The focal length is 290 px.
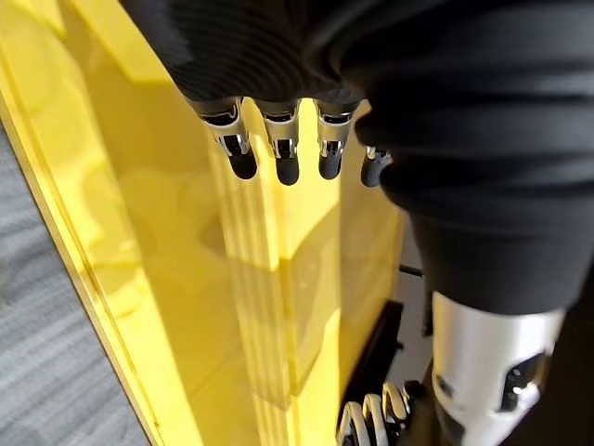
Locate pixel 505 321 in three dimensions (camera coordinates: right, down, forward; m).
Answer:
(0.043, 0.017, 0.063)

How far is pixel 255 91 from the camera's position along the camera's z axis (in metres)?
0.088

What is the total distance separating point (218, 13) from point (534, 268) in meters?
0.081

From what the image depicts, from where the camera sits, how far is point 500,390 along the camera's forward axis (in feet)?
0.236

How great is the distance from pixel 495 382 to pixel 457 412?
16mm

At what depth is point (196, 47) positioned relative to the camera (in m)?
0.072

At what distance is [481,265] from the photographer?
5.9 cm

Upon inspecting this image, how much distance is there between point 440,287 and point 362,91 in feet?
0.156

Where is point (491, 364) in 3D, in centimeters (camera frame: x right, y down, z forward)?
(4.5, 3.0, 6.9)

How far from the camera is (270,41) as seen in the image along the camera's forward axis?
0.065m

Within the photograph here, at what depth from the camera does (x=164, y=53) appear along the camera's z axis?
7.5cm

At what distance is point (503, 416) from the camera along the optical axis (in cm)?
7.6

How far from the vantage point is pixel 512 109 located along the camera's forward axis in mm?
44

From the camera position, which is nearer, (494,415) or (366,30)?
(366,30)

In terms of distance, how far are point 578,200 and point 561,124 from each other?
1.3 centimetres

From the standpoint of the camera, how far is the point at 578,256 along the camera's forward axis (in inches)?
2.10

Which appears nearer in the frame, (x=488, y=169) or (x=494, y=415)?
(x=488, y=169)

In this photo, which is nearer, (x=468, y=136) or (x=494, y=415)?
(x=468, y=136)

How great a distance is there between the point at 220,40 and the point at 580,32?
0.219ft

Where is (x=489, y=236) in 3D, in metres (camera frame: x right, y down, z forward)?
(0.035, -0.001, 0.055)
